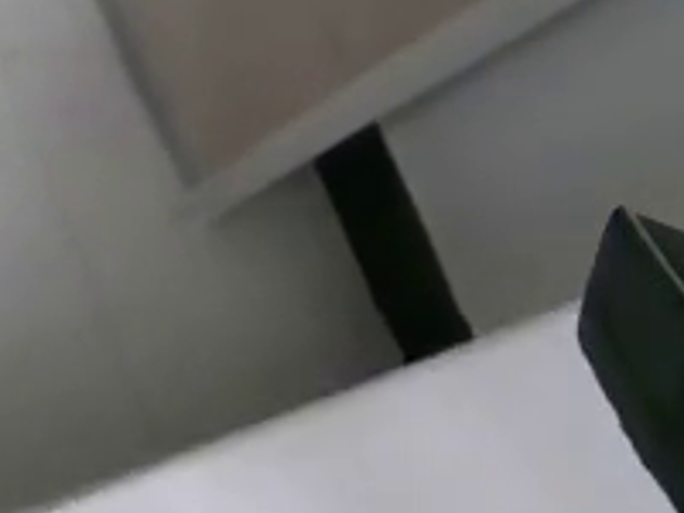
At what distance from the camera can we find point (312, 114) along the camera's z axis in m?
1.03

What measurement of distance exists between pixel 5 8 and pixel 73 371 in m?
0.36

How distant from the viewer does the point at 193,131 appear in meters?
1.11

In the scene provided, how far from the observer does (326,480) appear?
39.3cm

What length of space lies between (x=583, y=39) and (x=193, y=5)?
357mm

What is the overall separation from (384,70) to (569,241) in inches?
9.00

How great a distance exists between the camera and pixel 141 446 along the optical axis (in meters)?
0.98

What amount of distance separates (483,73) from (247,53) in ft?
0.71

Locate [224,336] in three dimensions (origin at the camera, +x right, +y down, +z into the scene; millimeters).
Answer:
(-121, 80, 1111)

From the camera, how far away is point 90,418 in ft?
3.11

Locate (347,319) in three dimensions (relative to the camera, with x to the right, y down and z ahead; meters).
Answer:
(0.000, 0.071, 1.267)

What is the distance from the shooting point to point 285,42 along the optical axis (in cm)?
104.0

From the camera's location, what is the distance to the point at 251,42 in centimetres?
105.8

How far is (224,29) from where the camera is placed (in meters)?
1.07

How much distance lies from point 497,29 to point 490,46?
0.01 metres

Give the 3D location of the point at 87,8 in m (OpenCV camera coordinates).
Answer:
(-0.260, -0.254, 1.103)

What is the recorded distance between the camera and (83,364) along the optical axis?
0.96 metres
